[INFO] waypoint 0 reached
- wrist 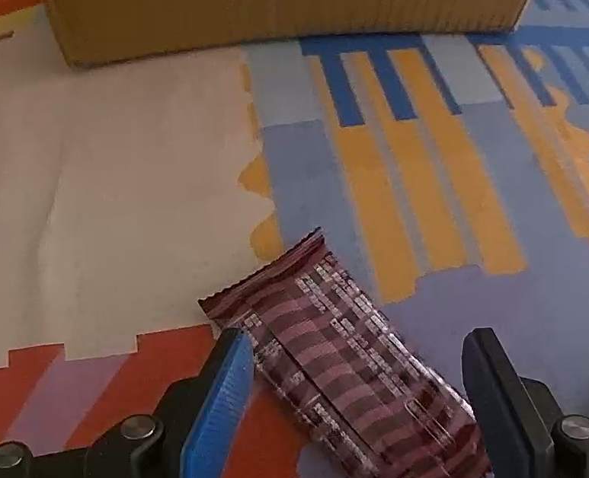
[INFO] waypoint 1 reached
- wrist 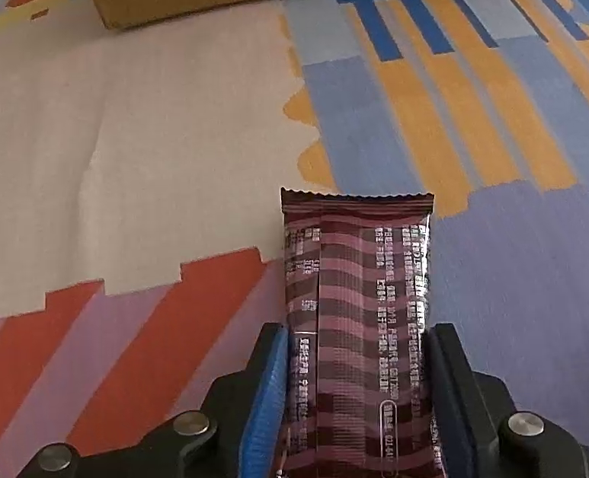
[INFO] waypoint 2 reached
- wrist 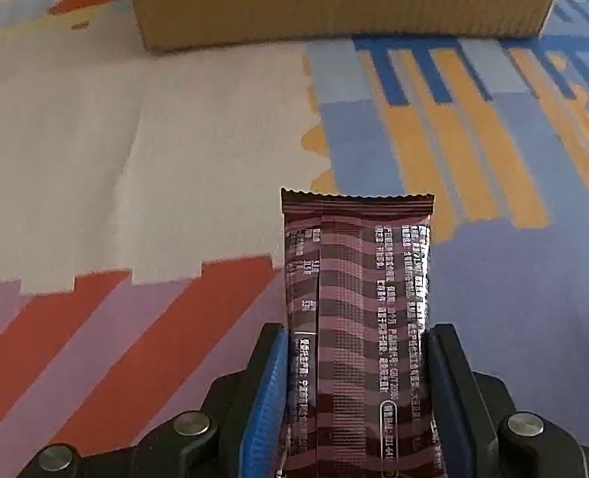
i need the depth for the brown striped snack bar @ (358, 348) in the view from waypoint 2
11.3 cm
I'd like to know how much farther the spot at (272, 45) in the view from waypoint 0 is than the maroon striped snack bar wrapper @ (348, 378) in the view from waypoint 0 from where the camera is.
7.4 cm
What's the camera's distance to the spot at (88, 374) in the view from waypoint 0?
13.8 cm
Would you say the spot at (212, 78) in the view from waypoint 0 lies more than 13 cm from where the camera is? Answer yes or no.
yes
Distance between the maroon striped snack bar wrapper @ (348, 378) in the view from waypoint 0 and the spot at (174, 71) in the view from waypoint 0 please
15.0 cm
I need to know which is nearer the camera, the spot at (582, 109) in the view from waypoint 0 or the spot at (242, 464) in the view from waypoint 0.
the spot at (242, 464) in the view from waypoint 0
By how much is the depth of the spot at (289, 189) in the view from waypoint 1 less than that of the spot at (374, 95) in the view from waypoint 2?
5.7 cm
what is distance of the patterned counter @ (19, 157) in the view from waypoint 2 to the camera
20.1 cm
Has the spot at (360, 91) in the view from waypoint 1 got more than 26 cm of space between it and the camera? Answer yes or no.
no
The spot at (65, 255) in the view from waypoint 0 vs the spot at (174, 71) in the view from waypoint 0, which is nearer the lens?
the spot at (65, 255) in the view from waypoint 0
